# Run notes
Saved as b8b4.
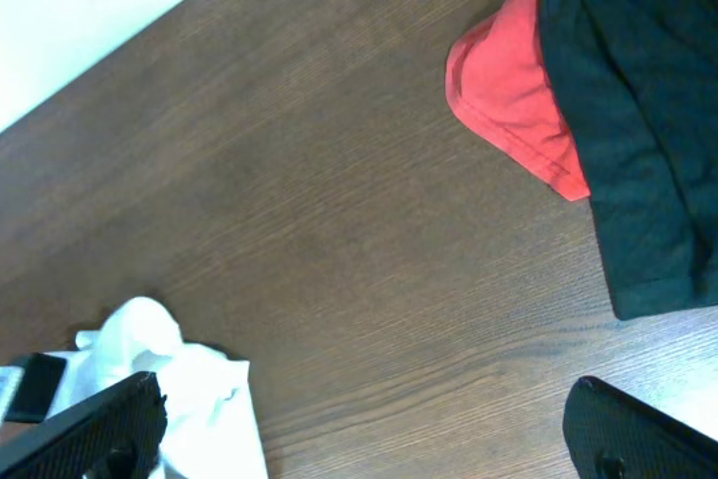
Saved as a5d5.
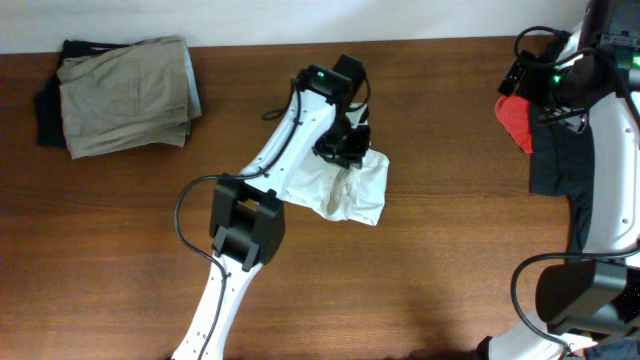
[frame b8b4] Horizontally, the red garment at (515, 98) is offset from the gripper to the right.
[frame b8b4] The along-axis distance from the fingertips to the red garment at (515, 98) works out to 27.1 cm.
